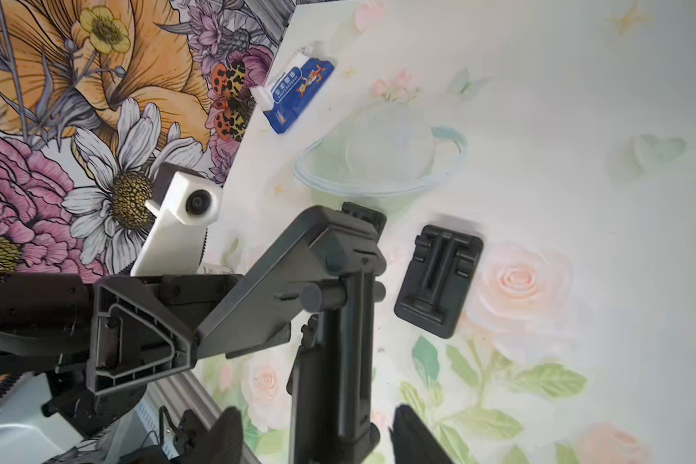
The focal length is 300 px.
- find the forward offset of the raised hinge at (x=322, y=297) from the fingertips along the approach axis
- In the pointing direction, the distance still to close between the jaws and the raised hinge at (x=322, y=297) is 1.5 inches.
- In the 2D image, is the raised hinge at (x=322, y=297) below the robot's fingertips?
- No.
